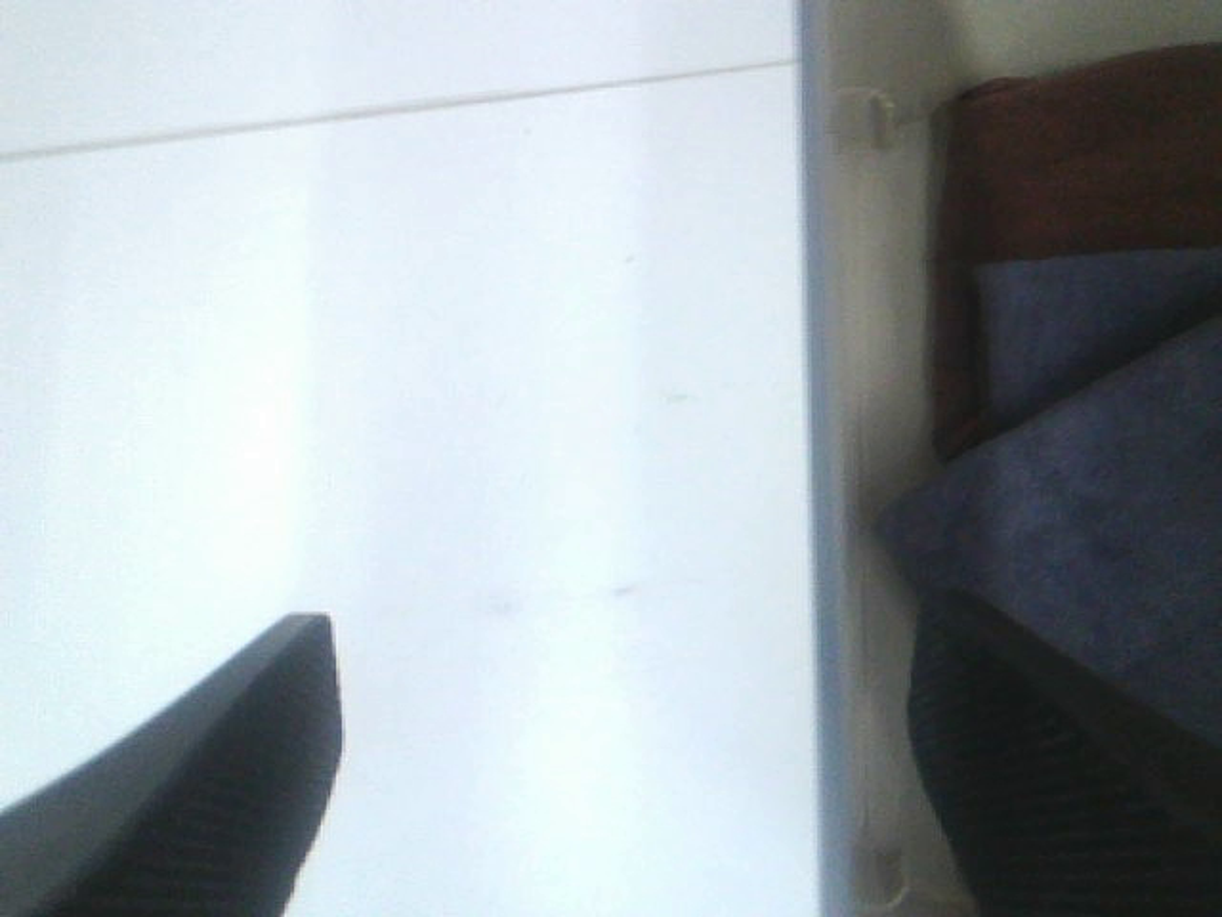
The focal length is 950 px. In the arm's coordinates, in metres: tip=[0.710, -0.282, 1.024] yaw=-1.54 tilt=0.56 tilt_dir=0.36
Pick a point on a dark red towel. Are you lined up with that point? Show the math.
Dark red towel: at (1079, 172)
Spot straight below the gripper: (729, 608)
Offset right in the picture ≈ 0.136 m
Offset up in the picture ≈ 0.166 m
Picture right, in the arm's axes = (cos(yaw), sin(yaw)) = (cos(-1.54), sin(-1.54)) = (0.031, -1.000)
Picture up, in the arm's axes = (-sin(yaw), cos(yaw)) = (1.000, 0.031)
Move = offset right × picture right + offset up × picture up = 0.136 × (0.031, -1.000) + 0.166 × (1.000, 0.031) = (0.170, -0.131) m
New position = tip + move = (0.710, -0.282) + (0.170, -0.131) = (0.880, -0.413) m
Length of the move = √(0.170² + (-0.131)²) = 0.215 m
Lined up (within 0.02 m)? 0.215 ≥ 0.02, so no
